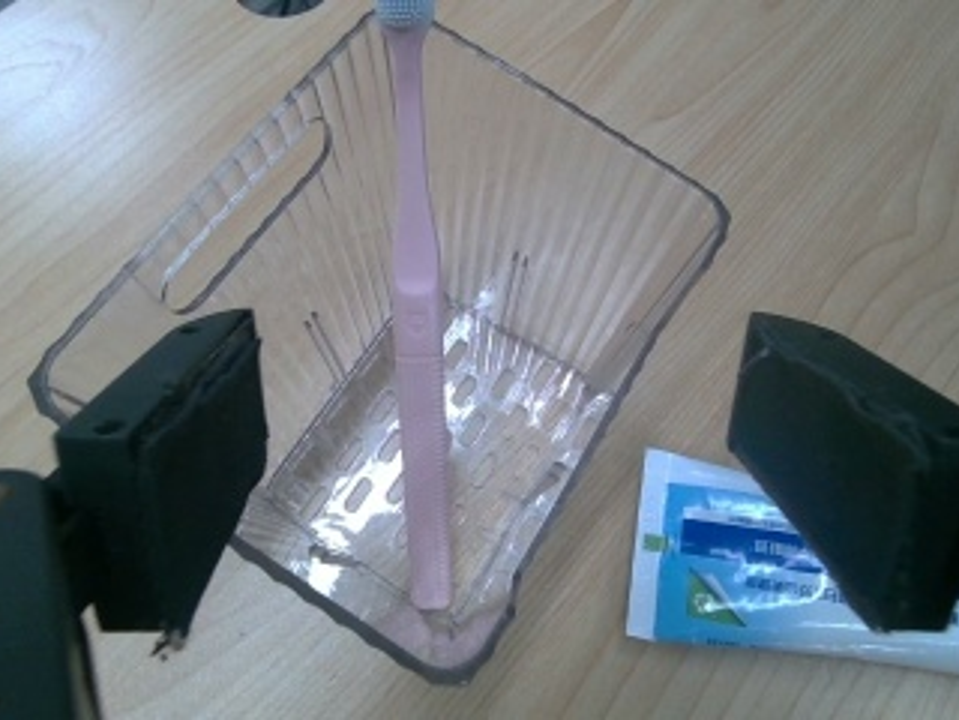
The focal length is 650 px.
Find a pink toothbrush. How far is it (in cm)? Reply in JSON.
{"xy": [421, 373], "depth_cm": 16.6}
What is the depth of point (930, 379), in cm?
23.6
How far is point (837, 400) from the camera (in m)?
0.08
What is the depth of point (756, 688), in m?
0.20
